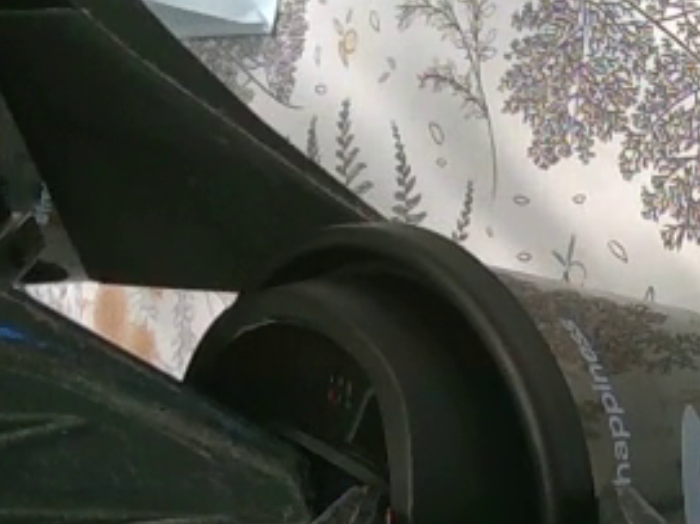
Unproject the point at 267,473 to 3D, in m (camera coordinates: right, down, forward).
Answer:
(-0.012, 0.032, 0.153)

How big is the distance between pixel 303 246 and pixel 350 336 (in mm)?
31

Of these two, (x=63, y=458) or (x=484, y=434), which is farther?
(x=63, y=458)

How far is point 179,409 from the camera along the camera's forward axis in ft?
0.495

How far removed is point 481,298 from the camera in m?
0.146

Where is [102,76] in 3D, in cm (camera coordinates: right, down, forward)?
(-4.4, -3.3, 19.7)

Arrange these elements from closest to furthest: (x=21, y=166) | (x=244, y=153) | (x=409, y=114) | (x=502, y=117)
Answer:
(x=244, y=153), (x=21, y=166), (x=502, y=117), (x=409, y=114)

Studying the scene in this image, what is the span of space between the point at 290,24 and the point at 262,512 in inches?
10.16

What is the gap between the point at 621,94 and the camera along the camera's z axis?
0.825ft

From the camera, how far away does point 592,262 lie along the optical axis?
0.834 feet

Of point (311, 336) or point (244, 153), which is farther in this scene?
point (244, 153)

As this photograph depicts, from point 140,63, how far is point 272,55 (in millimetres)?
203

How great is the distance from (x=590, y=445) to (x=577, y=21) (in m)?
0.153

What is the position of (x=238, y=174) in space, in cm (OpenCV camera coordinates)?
(-2.0, -1.6, 19.9)

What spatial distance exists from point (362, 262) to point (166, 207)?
2.37 inches

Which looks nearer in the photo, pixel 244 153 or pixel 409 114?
pixel 244 153

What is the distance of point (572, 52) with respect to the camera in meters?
0.266

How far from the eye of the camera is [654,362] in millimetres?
171

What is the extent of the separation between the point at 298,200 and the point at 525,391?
0.245 ft

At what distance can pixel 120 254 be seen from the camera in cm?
22.2

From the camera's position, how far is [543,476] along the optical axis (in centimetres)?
13.4

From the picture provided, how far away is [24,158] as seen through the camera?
0.225 meters

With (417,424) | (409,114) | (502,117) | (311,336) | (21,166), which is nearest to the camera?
(417,424)
